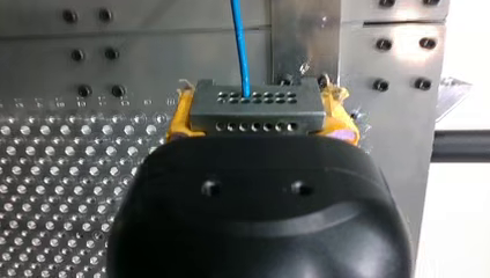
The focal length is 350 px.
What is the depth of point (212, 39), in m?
0.273
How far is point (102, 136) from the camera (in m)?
0.311
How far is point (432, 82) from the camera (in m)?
0.263
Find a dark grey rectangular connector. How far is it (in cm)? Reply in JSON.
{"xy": [283, 109], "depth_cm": 12.3}
